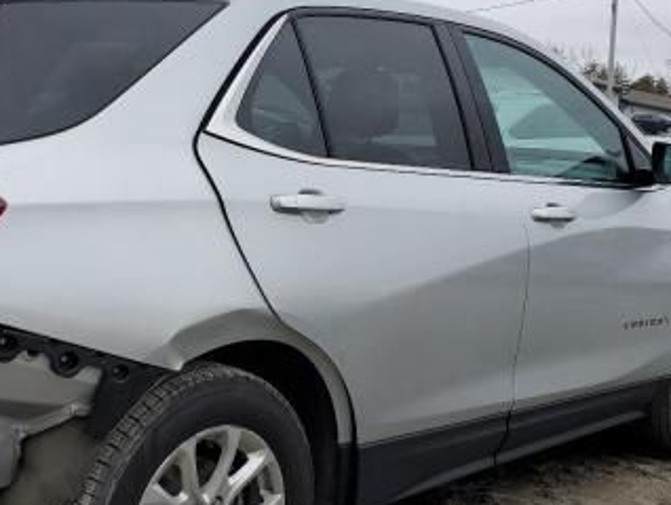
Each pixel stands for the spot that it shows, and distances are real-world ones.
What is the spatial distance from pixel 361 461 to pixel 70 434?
978 mm

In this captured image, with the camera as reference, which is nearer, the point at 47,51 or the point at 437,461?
the point at 47,51

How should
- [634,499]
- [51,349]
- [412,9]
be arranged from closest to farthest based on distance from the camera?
[51,349]
[412,9]
[634,499]

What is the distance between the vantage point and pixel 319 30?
3.15 metres

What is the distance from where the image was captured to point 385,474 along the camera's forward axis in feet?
10.5

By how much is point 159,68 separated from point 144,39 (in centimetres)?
9

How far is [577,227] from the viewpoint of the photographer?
3843 millimetres

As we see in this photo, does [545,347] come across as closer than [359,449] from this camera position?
No

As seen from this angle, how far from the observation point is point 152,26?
8.92 feet

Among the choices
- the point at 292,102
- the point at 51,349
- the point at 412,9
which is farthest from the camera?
the point at 412,9

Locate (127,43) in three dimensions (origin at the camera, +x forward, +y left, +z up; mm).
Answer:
(2654, 494, 496)

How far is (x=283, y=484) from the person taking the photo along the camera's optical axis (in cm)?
282

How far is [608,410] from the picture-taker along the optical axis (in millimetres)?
4281

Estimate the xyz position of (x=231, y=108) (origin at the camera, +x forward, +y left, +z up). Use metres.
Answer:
(2.78, 0.26, 0.35)

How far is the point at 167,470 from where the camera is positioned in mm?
2582

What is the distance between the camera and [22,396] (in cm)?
228

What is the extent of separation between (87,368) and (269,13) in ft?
3.70

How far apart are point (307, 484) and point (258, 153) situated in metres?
0.86

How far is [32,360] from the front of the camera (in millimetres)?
2282

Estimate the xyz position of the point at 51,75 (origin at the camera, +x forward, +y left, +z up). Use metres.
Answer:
(2.49, 0.64, 0.40)

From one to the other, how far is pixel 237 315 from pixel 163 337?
0.23 m

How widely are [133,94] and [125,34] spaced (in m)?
0.16

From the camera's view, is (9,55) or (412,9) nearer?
(9,55)
